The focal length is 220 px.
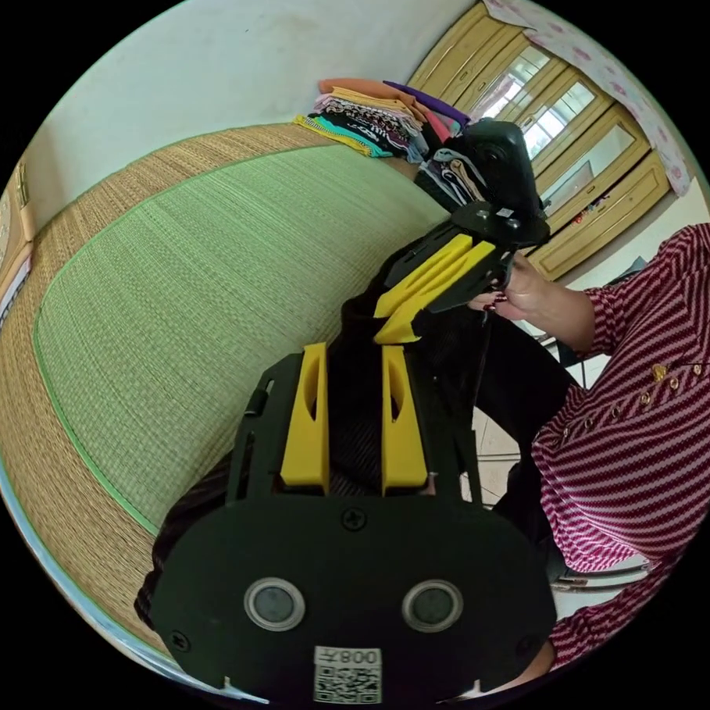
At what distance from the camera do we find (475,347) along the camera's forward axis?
36.2 cm

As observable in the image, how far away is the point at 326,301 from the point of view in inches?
12.62

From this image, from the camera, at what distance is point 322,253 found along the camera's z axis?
0.352m

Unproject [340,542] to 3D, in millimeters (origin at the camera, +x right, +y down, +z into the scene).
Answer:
(-3, 45, 42)

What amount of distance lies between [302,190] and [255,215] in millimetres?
152

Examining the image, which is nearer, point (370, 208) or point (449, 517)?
point (449, 517)

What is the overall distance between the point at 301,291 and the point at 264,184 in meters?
0.302

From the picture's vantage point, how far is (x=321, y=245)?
0.358m

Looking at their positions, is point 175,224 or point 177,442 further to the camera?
point 175,224

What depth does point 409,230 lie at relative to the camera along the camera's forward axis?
0.498 metres

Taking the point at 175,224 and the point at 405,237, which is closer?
the point at 175,224

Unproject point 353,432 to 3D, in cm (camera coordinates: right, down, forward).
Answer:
(-0.2, 8.6, 23.7)

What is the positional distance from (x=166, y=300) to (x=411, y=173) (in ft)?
3.303

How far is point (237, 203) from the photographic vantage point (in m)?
0.321

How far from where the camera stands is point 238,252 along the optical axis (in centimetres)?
28.9

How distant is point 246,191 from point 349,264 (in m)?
0.272

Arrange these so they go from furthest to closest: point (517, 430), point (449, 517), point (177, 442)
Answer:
point (517, 430), point (177, 442), point (449, 517)

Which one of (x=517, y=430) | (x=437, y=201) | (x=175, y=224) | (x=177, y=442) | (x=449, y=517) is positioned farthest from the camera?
(x=437, y=201)

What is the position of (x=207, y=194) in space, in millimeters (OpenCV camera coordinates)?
(-288, -314, 300)

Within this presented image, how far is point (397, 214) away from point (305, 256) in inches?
13.39

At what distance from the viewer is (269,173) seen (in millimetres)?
386

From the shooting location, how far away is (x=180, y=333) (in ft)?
0.724

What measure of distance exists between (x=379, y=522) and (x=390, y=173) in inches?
36.81
